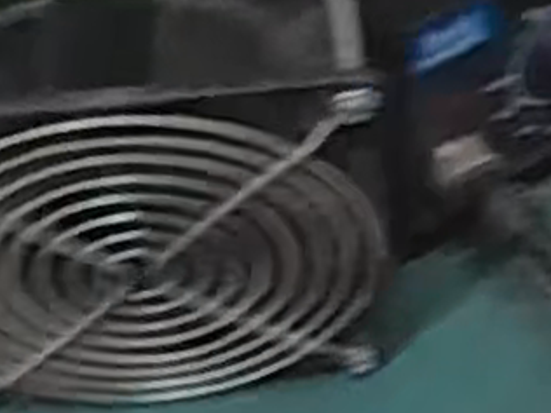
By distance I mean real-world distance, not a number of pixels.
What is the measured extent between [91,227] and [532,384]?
134mm

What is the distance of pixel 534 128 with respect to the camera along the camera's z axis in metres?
0.395

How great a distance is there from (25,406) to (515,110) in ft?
0.523

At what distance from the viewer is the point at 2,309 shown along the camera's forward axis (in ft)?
1.094

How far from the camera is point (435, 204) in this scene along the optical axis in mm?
382

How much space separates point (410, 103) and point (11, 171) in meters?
0.106

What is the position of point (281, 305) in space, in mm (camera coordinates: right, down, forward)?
(2, 25, 344)

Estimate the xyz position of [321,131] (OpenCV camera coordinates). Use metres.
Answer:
(0.010, -0.016, 0.292)

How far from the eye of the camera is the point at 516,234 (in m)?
0.355

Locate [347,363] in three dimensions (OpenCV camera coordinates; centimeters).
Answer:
(2.0, 4.3, 37.2)

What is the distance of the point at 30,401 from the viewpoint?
379mm

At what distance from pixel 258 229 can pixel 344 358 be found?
68 mm

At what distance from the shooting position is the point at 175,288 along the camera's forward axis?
0.334 m

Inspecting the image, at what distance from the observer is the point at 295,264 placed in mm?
330

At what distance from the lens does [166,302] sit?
33.7cm

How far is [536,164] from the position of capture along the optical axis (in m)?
0.406
